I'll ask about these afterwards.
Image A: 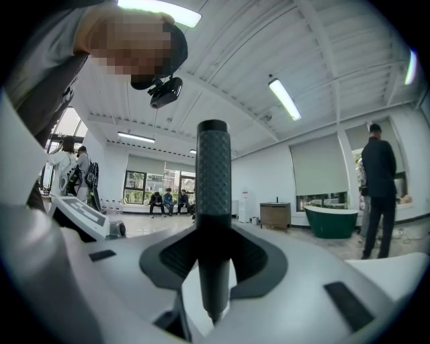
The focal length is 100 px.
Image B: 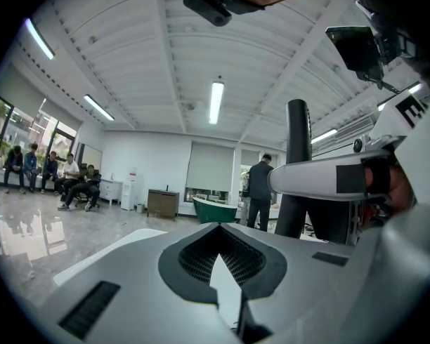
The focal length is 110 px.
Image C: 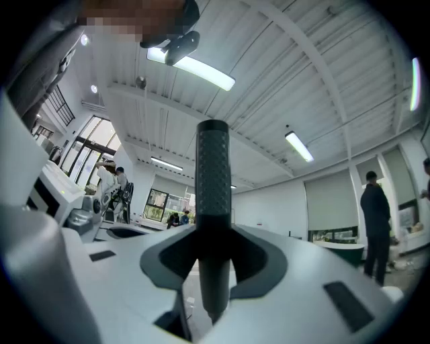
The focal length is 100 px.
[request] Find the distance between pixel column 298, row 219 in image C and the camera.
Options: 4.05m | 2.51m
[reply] 2.51m
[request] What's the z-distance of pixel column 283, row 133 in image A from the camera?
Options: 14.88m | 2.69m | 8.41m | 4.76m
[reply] 2.69m
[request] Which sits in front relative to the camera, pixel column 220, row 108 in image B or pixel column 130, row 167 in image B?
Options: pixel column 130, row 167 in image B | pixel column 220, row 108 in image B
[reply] pixel column 220, row 108 in image B
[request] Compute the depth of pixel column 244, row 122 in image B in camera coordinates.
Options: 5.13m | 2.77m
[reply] 2.77m
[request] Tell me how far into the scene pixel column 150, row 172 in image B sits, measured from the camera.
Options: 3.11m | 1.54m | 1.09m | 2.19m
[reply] 3.11m
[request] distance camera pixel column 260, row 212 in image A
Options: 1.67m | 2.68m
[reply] 2.68m
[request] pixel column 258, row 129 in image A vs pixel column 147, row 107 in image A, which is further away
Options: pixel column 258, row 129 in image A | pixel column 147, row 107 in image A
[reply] pixel column 258, row 129 in image A
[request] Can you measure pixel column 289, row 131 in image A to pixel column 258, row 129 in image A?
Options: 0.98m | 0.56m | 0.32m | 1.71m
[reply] 0.98m
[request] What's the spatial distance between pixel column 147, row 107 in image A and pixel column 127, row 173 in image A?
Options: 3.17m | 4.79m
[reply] 3.17m
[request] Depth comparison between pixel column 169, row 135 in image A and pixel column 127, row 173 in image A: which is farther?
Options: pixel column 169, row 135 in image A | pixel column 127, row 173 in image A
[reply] pixel column 127, row 173 in image A
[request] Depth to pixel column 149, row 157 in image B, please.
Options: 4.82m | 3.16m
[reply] 3.16m
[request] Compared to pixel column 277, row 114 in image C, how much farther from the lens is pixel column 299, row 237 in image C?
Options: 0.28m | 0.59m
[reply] 0.59m
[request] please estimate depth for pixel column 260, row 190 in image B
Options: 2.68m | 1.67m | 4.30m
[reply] 1.67m
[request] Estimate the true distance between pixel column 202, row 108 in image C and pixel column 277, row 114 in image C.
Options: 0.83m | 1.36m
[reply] 1.36m
